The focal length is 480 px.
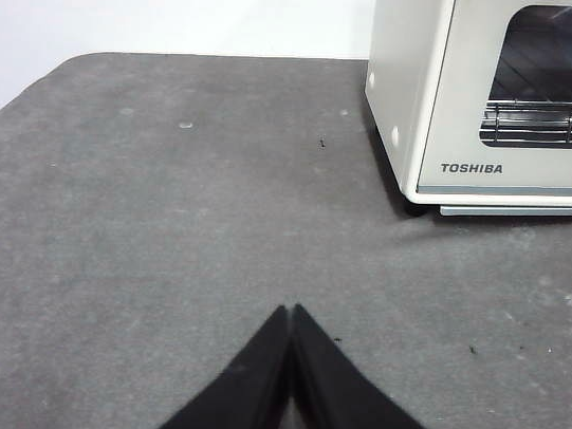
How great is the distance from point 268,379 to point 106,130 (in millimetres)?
469

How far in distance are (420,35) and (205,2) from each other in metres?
0.465

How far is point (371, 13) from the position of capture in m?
0.694

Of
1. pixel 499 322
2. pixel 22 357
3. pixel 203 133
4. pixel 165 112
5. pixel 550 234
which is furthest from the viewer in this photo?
pixel 165 112

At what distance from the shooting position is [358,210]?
1.258ft

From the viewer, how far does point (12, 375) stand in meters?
0.253

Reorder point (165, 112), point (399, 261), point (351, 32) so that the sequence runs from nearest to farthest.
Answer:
point (399, 261)
point (165, 112)
point (351, 32)

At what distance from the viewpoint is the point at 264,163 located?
0.449 metres

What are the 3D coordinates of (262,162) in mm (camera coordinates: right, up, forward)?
(-22, 49, 451)

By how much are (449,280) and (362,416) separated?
0.263m

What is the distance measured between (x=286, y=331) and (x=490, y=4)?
24.1cm

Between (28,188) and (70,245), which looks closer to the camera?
(70,245)

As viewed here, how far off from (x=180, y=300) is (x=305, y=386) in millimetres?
219

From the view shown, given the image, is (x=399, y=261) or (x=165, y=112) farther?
(x=165, y=112)

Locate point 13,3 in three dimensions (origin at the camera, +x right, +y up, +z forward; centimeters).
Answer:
(-38.3, 29.6, 67.3)

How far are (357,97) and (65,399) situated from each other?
466mm

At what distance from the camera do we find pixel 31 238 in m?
0.350

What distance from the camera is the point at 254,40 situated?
71.2cm

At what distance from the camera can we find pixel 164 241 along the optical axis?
1.143ft

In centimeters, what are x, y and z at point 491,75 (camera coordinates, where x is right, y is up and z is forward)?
(12.5, 8.5, 29.1)

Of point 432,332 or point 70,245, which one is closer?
point 432,332

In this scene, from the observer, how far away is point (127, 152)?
0.462 meters

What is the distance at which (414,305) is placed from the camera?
298mm
